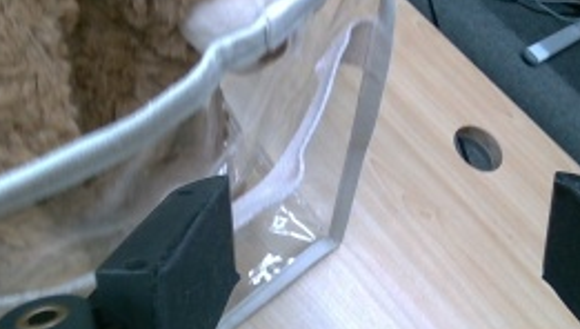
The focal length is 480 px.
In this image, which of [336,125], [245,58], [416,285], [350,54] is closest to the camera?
[245,58]

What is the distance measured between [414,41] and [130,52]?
324 mm

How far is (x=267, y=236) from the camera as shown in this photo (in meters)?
0.33

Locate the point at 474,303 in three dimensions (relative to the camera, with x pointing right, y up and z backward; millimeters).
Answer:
(133, -101, -334)

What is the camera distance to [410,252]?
34.4cm

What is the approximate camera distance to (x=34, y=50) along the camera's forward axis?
17.5 centimetres

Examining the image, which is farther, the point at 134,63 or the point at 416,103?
the point at 416,103

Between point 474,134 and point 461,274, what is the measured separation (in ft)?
0.48

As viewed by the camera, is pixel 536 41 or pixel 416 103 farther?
pixel 536 41

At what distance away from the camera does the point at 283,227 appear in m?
0.34

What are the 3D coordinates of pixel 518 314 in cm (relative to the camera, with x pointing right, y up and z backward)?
(16.9, -11.1, -33.6)

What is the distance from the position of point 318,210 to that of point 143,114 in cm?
24.1

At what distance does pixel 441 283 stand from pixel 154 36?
24.9cm

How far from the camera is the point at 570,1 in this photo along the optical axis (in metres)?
1.72

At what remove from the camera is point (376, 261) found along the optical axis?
13.21 inches

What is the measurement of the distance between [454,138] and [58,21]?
32.8cm

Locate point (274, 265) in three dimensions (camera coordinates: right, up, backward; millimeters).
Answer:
(-9, -66, -319)

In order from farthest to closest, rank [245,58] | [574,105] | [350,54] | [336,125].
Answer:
[574,105] > [336,125] > [350,54] > [245,58]

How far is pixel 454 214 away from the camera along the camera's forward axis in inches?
14.64

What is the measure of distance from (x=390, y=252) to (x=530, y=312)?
0.12m

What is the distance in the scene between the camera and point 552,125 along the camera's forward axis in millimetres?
1392

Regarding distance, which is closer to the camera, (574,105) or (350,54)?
(350,54)

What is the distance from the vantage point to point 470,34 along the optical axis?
60.15 inches
